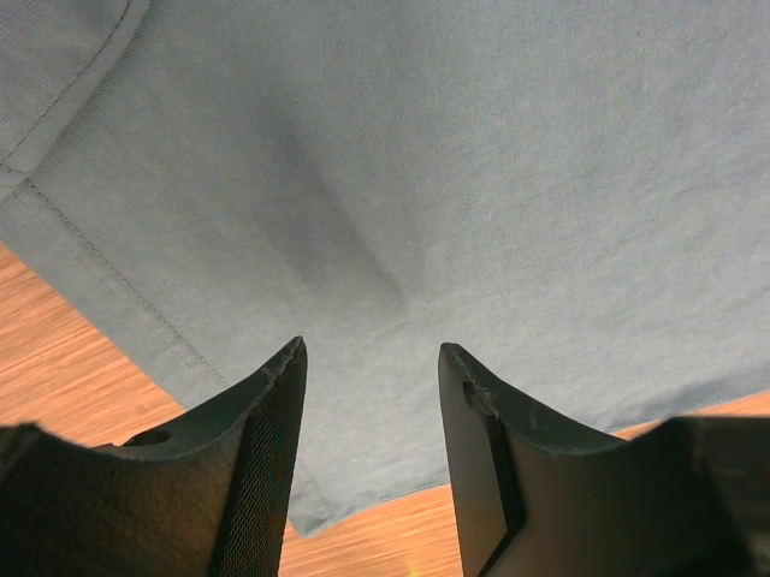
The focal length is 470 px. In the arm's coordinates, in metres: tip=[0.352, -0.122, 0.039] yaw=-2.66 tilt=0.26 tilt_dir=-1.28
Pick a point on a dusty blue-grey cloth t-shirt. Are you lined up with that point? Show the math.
Dusty blue-grey cloth t-shirt: pixel (527, 183)
Where the gripper would land: (372, 298)
Gap right in the picture ~ 0.048 m
Gap up in the picture ~ 0.044 m
Picture right, in the arm's axes = (cos(yaw), sin(yaw)) = (cos(-2.66), sin(-2.66)) = (-0.886, -0.463)
Picture up, in the arm's axes = (-sin(yaw), cos(yaw)) = (0.463, -0.886)
Move = gap right * picture right + gap up * picture up = 0.048 * (-0.886, -0.463) + 0.044 * (0.463, -0.886) = (-0.022, -0.061) m
Target = tip + move = (0.352, -0.122) + (-0.022, -0.061) = (0.330, -0.183) m
Distance to move = sqrt((-0.022)**2 + (-0.061)**2) = 0.065 m
Lined up (within 0.02 m)? 0.065 >= 0.02, so no
